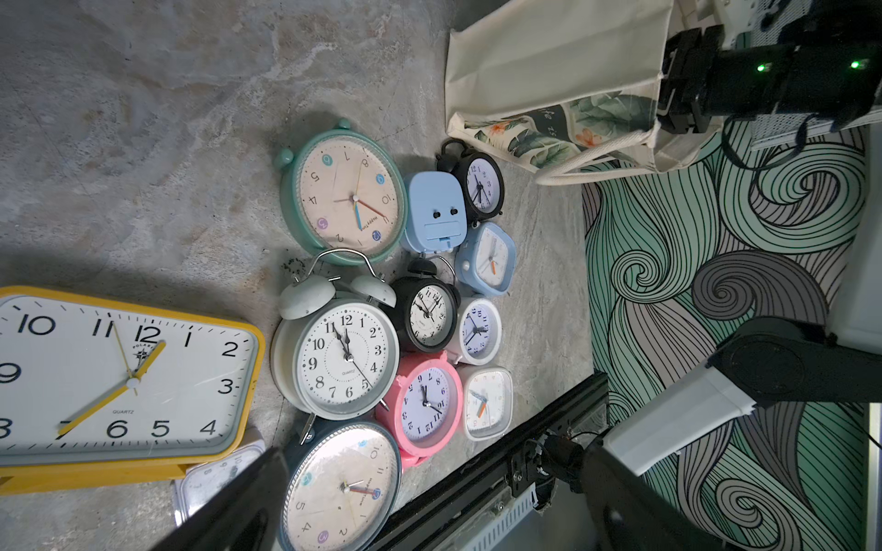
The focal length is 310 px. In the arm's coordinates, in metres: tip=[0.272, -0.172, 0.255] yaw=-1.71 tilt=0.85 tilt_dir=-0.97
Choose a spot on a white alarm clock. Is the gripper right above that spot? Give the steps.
White alarm clock: at (335, 341)
Going straight down, the gripper lands at: (263, 354)
Error right in the picture ≈ 0.050 m
Error up in the picture ≈ 0.011 m
Picture right, in the arm's axes = (cos(yaw), sin(yaw)) = (cos(-1.71), sin(-1.71)) = (-0.139, -0.990)
Picture up, in the arm's axes = (-sin(yaw), cos(yaw)) = (0.990, -0.139)
Move = error right * picture right + error up * picture up = 0.050 * (-0.139, -0.990) + 0.011 * (0.990, -0.139) = (0.004, -0.051) m
New position = tip + move = (0.272, -0.172) + (0.004, -0.051) = (0.276, -0.223) m
Distance to move = sqrt(0.004^2 + (-0.051)^2) = 0.051 m
Lined up (within 0.02 m)? 0.051 >= 0.02, so no
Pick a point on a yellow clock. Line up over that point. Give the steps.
Yellow clock: at (127, 383)
Going straight down, the gripper lands at: (263, 354)
Error right in the picture ≈ -0.087 m
Error up in the picture ≈ -0.004 m
Picture right, in the arm's axes = (cos(yaw), sin(yaw)) = (cos(-1.71), sin(-1.71)) = (-0.139, -0.990)
Picture up, in the arm's axes = (-sin(yaw), cos(yaw)) = (0.990, -0.139)
Move = error right * picture right + error up * picture up = -0.087 * (-0.139, -0.990) + (-0.004) * (0.990, -0.139) = (0.008, 0.087) m
New position = tip + move = (0.272, -0.172) + (0.008, 0.087) = (0.280, -0.085) m
Distance to move = sqrt(0.008^2 + 0.087^2) = 0.087 m
Lined up before the move (within 0.02 m)? 0.087 >= 0.02, so no
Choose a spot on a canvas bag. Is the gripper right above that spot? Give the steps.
Canvas bag: at (552, 79)
Going straight down, the gripper lands at: (263, 354)
Error right in the picture ≈ 0.234 m
Error up in the picture ≈ 0.263 m
Picture right, in the arm's axes = (cos(yaw), sin(yaw)) = (cos(-1.71), sin(-1.71)) = (-0.139, -0.990)
Picture up, in the arm's axes = (-sin(yaw), cos(yaw)) = (0.990, -0.139)
Move = error right * picture right + error up * picture up = 0.234 * (-0.139, -0.990) + 0.263 * (0.990, -0.139) = (0.228, -0.268) m
New position = tip + move = (0.272, -0.172) + (0.228, -0.268) = (0.500, -0.440) m
Distance to move = sqrt(0.228^2 + (-0.268)^2) = 0.352 m
Lined up (within 0.02 m)? 0.352 >= 0.02, so no
